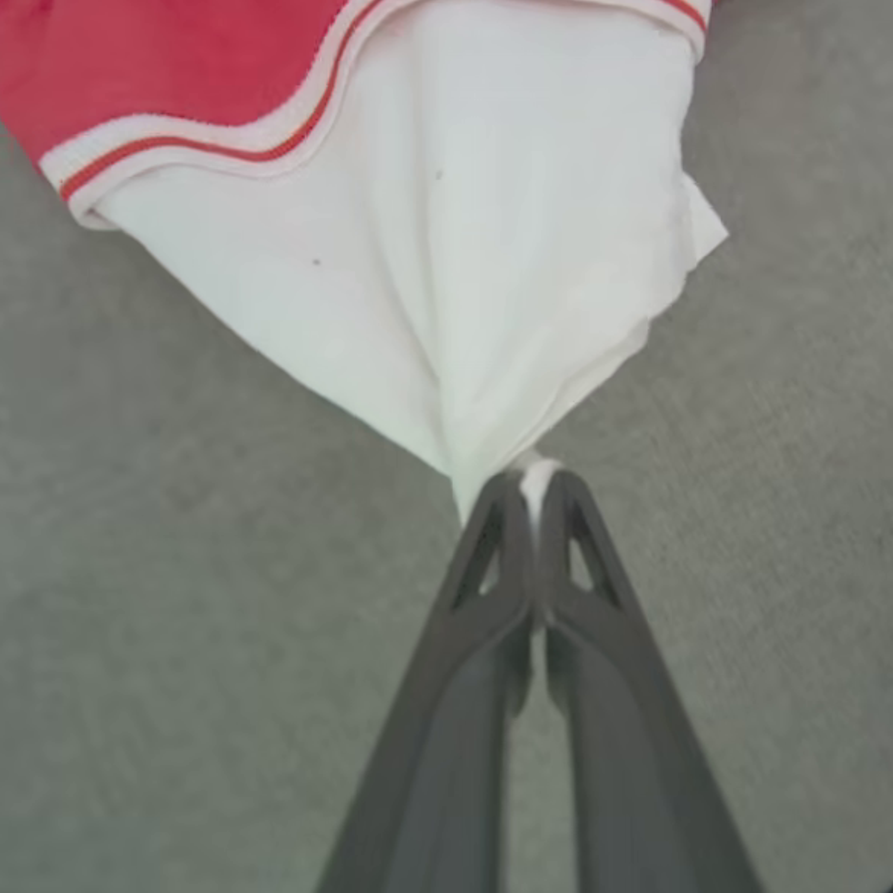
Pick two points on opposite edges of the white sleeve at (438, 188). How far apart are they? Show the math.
True span: about 12.1 cm
Opposite edges: (289, 374), (587, 3)
Span in the image = sqrt((587 - 289)^2 + (374 - 3)^2) = 476 px
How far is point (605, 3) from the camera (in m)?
0.194
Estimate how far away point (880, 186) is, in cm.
23.2
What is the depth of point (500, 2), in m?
0.190
